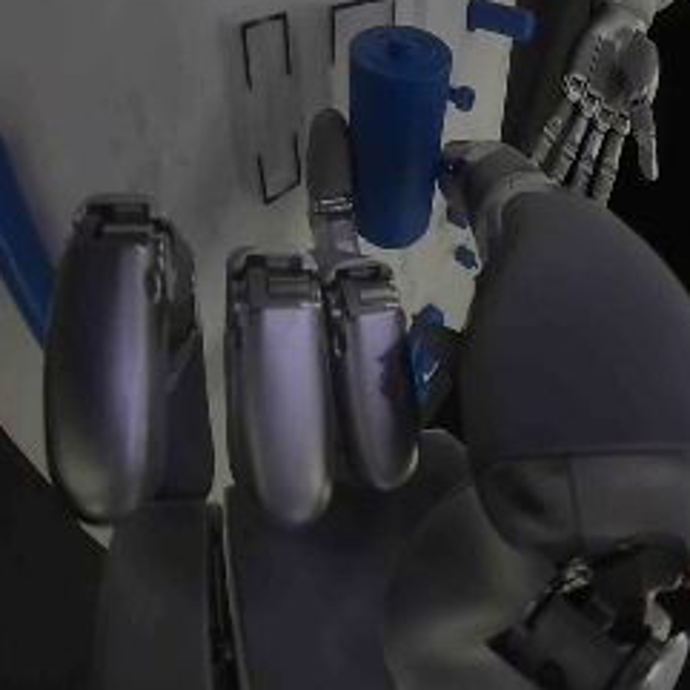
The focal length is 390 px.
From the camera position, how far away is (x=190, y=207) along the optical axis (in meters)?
0.131

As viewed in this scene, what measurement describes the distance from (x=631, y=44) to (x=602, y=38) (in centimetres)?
3.0

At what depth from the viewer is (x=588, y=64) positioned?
268 mm

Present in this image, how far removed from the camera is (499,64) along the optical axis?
258mm

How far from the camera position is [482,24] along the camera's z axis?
0.616 ft

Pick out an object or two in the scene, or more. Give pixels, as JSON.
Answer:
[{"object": "blue bar", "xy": [1, 233]}, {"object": "upright blue cylinder", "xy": [393, 130]}]

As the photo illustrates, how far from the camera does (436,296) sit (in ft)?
1.123

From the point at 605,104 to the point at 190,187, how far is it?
0.357 metres

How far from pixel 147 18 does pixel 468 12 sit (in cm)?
19.5

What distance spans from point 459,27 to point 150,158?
192 millimetres

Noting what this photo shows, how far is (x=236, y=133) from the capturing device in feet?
0.425

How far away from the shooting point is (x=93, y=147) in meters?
0.097

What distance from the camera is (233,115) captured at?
4.95 inches

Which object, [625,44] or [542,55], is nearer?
[625,44]

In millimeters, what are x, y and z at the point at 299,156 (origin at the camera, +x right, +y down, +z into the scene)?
(-19, -58, 143)

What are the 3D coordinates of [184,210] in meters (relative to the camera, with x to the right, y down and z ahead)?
(-0.059, -0.036, 0.130)

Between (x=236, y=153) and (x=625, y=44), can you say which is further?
(x=625, y=44)

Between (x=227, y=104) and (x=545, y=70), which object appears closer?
(x=227, y=104)
